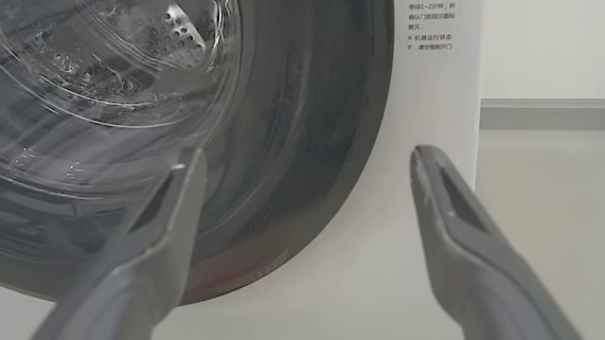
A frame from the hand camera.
The z-distance from the camera to the spot at pixel [551, 186] is 929 millimetres.
The z-distance from the camera to the spot at pixel [467, 30] is 339 millimetres.
The z-distance from the camera to the spot at pixel [577, 7] is 887 millimetres.
The z-distance from the camera to the spot at pixel [283, 320] is 515 millimetres.
The z-distance from the camera to the spot at pixel [450, 35] is 342 millimetres.
